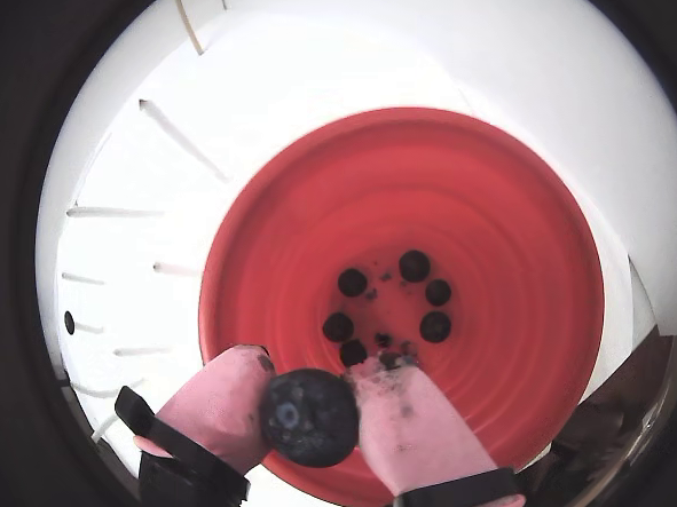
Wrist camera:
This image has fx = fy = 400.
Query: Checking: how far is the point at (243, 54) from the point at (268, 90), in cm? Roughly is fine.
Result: My estimate is 2 cm.
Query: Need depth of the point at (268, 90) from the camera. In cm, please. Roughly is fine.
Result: Maybe 18 cm.
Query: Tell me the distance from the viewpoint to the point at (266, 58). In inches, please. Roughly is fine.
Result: Somewhere near 7 in.
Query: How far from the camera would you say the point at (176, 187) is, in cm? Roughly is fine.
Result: Approximately 18 cm.
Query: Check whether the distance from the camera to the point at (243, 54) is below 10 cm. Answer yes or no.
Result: no
